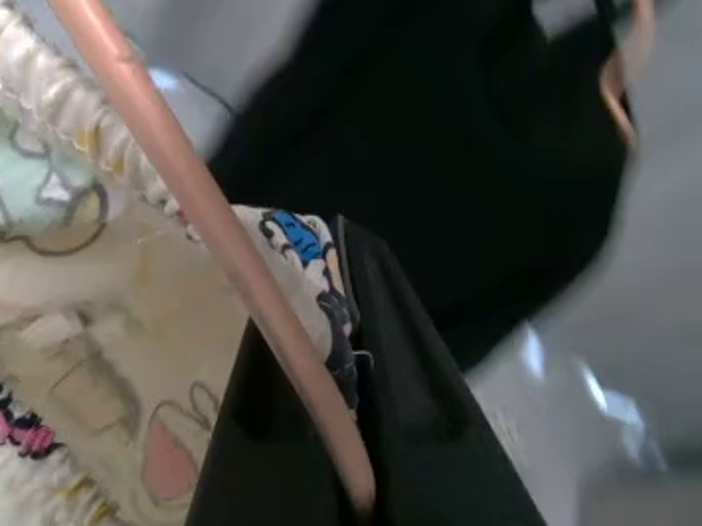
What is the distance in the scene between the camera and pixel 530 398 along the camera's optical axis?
163.5 cm

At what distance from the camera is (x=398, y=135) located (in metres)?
0.520

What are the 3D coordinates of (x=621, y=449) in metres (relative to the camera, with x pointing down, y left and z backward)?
(0.479, -0.684, -1.736)

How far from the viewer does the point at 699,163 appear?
116.7cm

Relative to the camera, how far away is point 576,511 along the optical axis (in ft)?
5.157

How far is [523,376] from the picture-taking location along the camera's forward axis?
1.651 m

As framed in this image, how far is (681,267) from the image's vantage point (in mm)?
1350

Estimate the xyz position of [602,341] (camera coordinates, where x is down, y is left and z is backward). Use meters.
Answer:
(0.185, -0.586, -1.605)

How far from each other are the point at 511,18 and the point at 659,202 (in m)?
0.922

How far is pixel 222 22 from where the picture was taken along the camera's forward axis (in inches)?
50.40

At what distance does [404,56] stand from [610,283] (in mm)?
1084

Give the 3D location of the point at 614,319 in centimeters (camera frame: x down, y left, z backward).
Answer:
(12.7, -58.6, -153.3)

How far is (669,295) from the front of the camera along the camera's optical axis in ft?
4.647

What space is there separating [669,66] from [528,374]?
0.848 m

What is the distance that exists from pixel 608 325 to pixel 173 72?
115.3 cm

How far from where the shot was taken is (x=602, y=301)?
1499 millimetres
